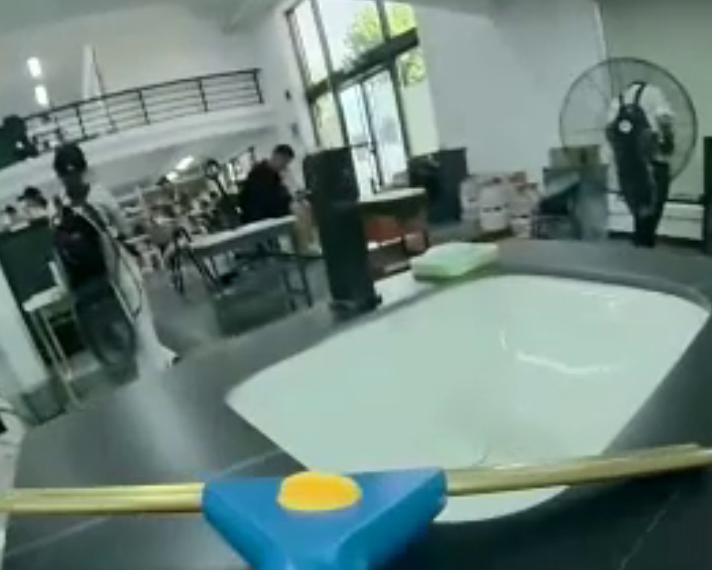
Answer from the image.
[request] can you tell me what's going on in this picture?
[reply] a blue tool with yellowish rods is held over a white sink in a dark counter, with people, tables and tall windows in a big workshop-like room behind it.
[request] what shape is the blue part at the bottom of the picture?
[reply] it's roughly triangular, with its point facing down.
[request] Taking 0.33 ft as the threshold, is the countertop at pixel (647, 527) beyond it from the camera? Answer yes or no.
[reply] Yes.
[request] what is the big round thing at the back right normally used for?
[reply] blowing air to cool people
